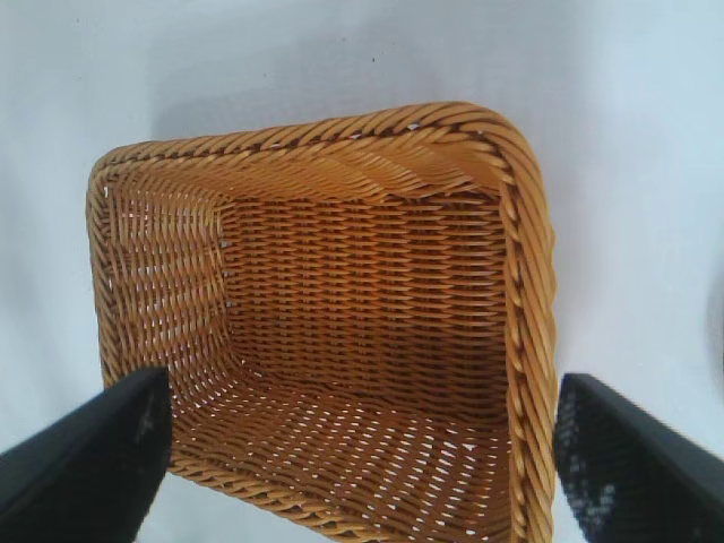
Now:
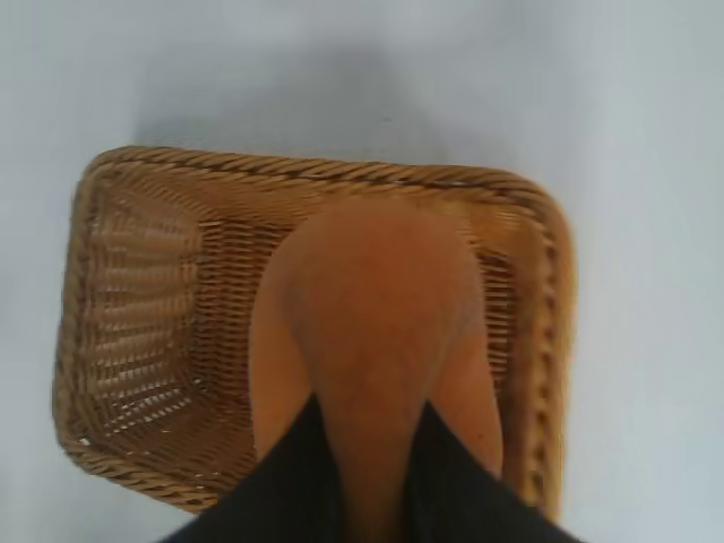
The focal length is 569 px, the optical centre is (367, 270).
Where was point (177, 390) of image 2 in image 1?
[224, 373]
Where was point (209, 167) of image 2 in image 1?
[184, 156]
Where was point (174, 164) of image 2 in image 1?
[156, 158]
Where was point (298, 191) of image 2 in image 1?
[267, 165]
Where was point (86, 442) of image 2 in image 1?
hidden
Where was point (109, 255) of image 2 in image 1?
[130, 256]
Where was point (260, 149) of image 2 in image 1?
[257, 123]
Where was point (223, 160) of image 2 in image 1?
[194, 145]
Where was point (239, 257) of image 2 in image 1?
[256, 237]
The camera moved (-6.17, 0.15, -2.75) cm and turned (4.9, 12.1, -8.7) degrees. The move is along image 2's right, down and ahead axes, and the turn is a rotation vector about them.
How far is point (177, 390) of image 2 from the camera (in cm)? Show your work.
Same point in image 1: (224, 373)
Lens distortion: small
With the camera's turn undone = (224, 373) rotated by (-4.9, -12.1, 8.7) degrees = (63, 400)
Disparity in x = 63 - 177 = -114 px
Pixels from centre = 63 - 367 = -304 px
Depth = (focal length * move right - pixels from centre * move ahead) / disparity = (569 * (-6.17) - (-304) * (-2.75)) / (-114) = (-3510.73 - 836) / (-114) = -4346.73 / (-114) = 38.1 cm
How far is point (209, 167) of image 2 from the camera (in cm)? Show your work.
Same point in image 1: (184, 156)
Lens distortion: small
With the camera's turn undone = (184, 156) rotated by (-4.9, -12.1, 8.7) degrees = (62, 160)
Disparity in x = 62 - 209 = -147 px
Pixels from centre = 62 - 367 = -305 px
Depth = (focal length * move right - pixels from centre * move ahead) / disparity = (569 * (-6.17) - (-305) * (-2.75)) / (-147) = (-3510.73 - 838.75) / (-147) = -4349.48 / (-147) = 29.6 cm
